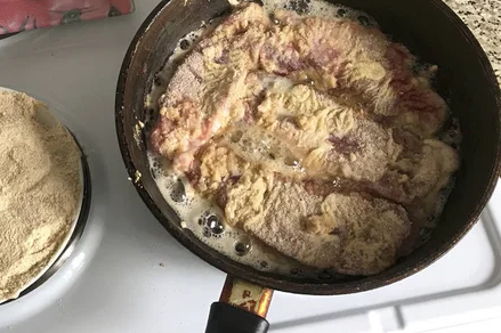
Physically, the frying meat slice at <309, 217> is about 166 millimetres in length.
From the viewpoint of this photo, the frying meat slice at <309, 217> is 712 millimetres away.
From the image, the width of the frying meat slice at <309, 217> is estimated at 59 millimetres.
